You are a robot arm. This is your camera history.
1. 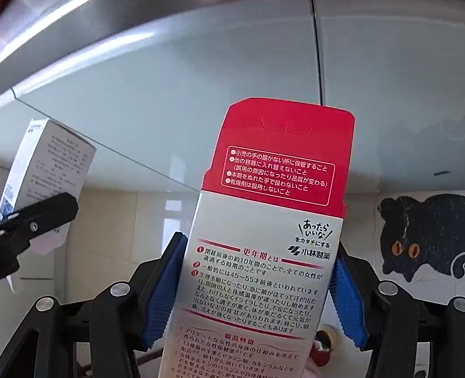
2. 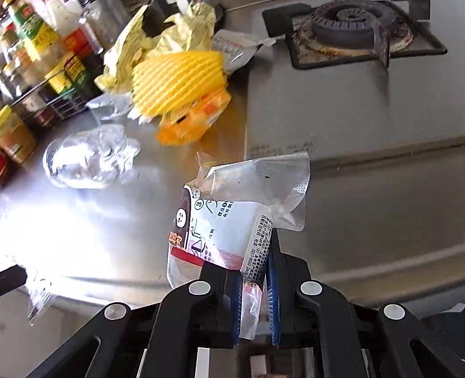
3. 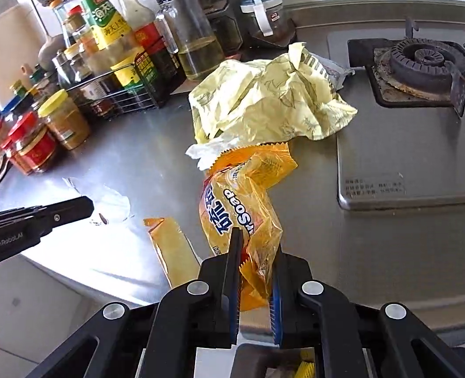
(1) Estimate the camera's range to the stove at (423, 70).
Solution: 0.24 meters.
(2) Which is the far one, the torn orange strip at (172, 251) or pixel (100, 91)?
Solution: Pixel (100, 91).
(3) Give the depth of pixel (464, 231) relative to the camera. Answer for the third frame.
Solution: 0.16 meters.
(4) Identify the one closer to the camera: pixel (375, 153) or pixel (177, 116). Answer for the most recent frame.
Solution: Pixel (375, 153).
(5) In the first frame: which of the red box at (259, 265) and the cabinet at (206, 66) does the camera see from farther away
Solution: The cabinet.
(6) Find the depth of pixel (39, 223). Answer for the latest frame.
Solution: 0.15 meters.
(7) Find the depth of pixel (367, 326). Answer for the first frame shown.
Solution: 0.06 meters.
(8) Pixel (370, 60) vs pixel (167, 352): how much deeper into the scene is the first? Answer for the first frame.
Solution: 0.09 meters.
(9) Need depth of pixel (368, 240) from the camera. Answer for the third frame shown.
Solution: 0.19 meters.
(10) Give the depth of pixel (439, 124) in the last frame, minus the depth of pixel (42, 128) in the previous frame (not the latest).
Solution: -0.25 meters.
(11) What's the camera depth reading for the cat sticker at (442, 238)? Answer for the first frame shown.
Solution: 0.66 meters.
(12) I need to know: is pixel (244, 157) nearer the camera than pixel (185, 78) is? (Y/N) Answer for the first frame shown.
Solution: Y.
